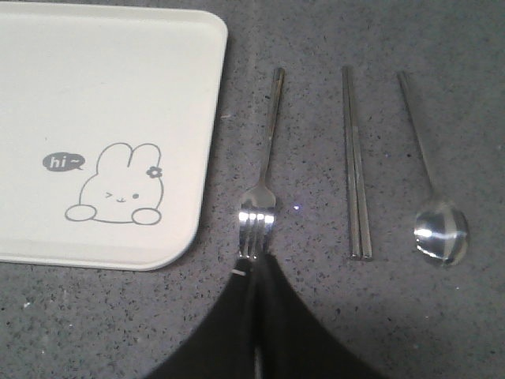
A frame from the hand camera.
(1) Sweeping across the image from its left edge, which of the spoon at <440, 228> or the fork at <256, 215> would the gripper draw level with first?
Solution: the fork
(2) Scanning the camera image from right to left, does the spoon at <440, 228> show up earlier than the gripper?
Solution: yes
